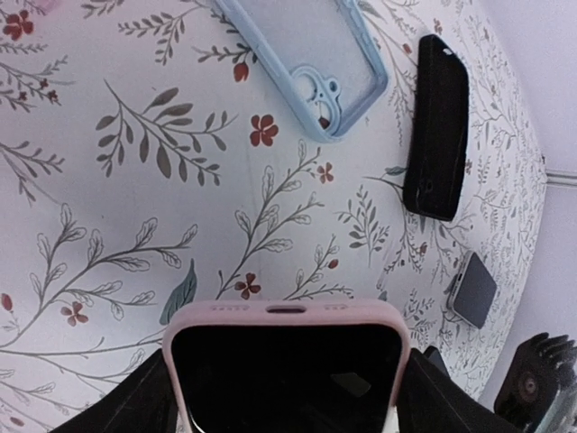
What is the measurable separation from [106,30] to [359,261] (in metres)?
0.193

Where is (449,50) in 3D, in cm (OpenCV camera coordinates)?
(14.5, -14.4, 22.1)

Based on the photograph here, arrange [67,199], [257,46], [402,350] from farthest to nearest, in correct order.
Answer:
[257,46] > [67,199] > [402,350]

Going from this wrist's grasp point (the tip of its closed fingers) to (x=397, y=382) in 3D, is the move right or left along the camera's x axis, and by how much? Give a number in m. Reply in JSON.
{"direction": "right", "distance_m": 0.036}

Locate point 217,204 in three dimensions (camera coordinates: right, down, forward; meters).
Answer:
(-0.032, -0.004, 0.141)

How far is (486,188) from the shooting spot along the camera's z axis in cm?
31.1

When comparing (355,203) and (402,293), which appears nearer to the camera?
(355,203)

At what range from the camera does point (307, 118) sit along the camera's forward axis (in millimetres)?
150

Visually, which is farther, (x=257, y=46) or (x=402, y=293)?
(x=402, y=293)

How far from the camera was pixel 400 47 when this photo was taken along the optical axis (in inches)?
7.76

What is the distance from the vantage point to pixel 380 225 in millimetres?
205

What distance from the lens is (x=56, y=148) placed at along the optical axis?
9.8cm

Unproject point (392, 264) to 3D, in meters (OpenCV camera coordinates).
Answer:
(0.080, 0.039, 0.220)

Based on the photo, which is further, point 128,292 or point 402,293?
point 402,293

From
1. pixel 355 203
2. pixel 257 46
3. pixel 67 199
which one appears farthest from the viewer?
pixel 355 203

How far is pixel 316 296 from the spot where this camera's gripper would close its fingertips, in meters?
0.091

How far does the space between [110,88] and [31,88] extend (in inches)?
1.39

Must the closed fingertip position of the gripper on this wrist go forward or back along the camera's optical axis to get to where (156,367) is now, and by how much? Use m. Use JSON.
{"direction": "back", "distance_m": 0.017}

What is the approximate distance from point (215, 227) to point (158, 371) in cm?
7.6

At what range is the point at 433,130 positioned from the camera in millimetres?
221

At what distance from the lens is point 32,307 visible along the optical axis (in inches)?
3.84

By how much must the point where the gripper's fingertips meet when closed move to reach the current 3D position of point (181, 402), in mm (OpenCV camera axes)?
(-35, 11, -9)

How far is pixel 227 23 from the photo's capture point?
128 mm

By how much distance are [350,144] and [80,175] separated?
5.73 inches

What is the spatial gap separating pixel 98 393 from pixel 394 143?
23.6 centimetres

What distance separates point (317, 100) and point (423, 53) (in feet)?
0.401

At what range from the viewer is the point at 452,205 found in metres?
0.245
